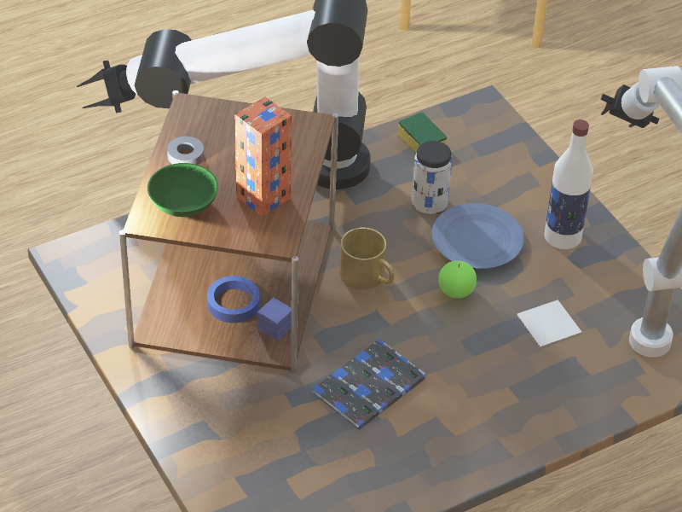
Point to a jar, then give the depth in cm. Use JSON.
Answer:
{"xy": [431, 177], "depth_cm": 366.6}

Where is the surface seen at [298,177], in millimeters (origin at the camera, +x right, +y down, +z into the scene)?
(-78, -144, 3367)

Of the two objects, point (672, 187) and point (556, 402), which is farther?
point (672, 187)

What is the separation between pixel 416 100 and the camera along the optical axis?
5013 mm

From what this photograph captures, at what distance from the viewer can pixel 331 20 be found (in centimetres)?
349.6

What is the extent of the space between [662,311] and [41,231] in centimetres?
182.0

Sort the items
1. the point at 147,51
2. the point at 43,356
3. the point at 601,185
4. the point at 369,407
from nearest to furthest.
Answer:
the point at 369,407, the point at 147,51, the point at 43,356, the point at 601,185

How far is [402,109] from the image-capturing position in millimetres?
4984

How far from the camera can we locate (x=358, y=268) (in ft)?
11.648

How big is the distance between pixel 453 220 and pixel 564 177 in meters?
0.275

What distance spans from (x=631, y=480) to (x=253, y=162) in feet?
4.541

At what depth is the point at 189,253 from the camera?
3.632 m

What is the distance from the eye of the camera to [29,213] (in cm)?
466.1

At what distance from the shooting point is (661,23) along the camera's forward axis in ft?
17.323

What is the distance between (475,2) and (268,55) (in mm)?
1873

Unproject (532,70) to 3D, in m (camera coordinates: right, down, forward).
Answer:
(0.536, -0.519, 5.116)

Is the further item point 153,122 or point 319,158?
point 153,122

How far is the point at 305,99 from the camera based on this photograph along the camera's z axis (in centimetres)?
500.2
